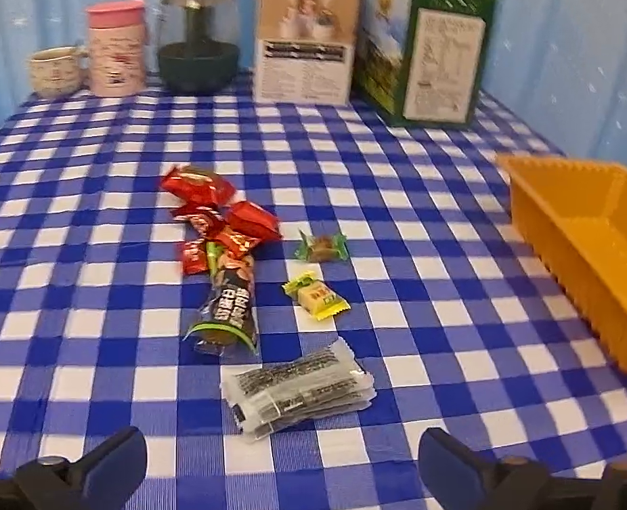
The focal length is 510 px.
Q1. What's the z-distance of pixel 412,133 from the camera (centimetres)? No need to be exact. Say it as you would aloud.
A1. Sixty-five centimetres

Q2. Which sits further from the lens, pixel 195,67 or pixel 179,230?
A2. Pixel 195,67

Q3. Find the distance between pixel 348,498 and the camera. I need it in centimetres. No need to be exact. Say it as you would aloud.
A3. Twenty-six centimetres

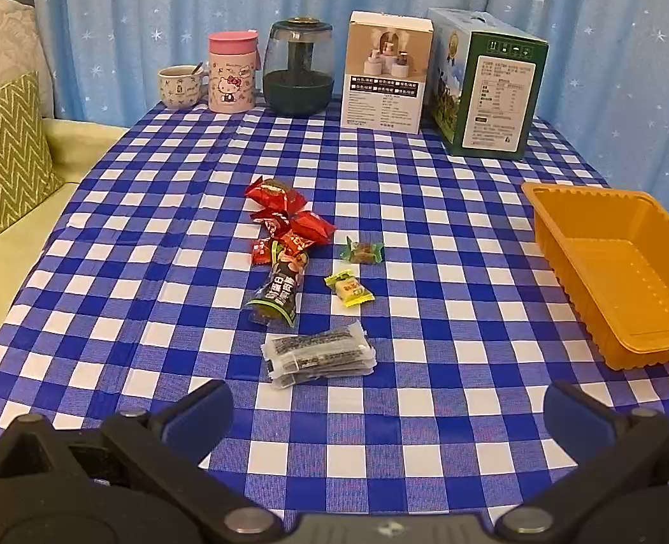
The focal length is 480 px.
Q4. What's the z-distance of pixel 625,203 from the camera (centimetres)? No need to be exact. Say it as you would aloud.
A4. Fifty-three centimetres

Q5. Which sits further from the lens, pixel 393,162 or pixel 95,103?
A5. Pixel 95,103

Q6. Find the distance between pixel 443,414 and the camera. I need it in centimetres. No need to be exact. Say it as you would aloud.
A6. Thirty-five centimetres

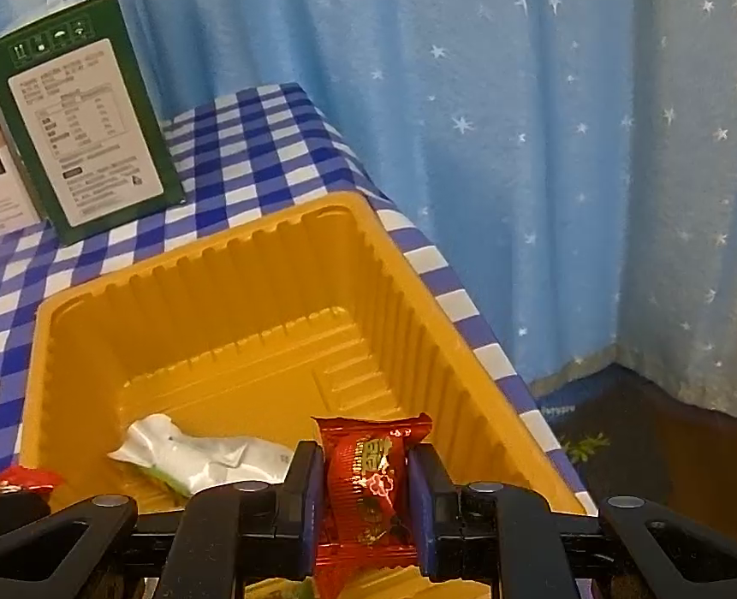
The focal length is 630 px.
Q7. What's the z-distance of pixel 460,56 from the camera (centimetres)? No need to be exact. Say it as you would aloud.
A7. Seventy-nine centimetres

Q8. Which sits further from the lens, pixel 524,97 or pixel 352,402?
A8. Pixel 524,97

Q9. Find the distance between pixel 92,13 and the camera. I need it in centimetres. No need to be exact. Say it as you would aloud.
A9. Forty-four centimetres

